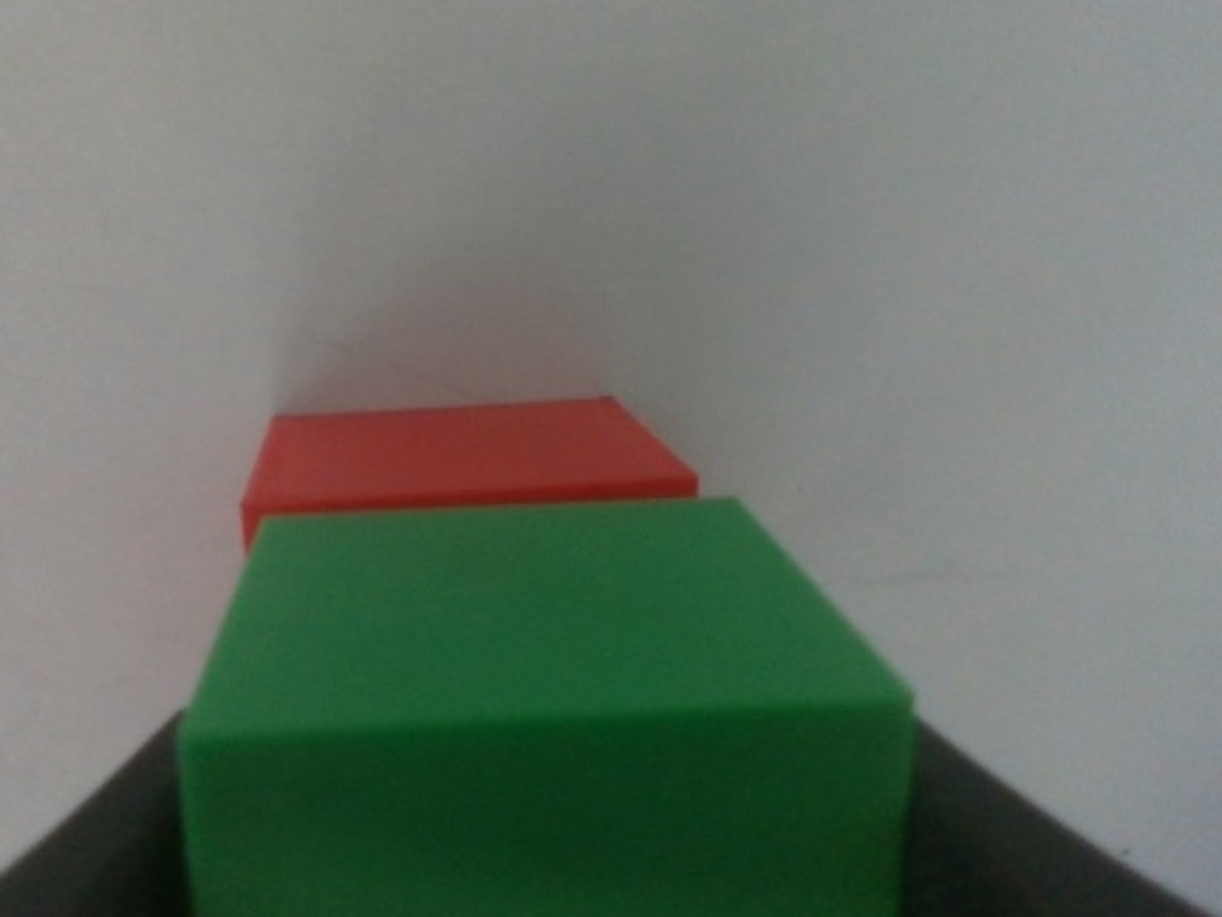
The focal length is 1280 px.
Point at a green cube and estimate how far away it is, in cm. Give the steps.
Position in the image: (547, 720)
Opposite edges: (179, 737), (909, 737)
Apparent span = 909 - 179 = 730 px
Actual span ≈ 5.5 cm
Depth = focal length * actual span / apparent span = 1280 * 5.5 / 730 = 9.6 cm
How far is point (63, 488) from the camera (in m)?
0.184
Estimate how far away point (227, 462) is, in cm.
18.6
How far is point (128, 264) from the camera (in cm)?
18.0
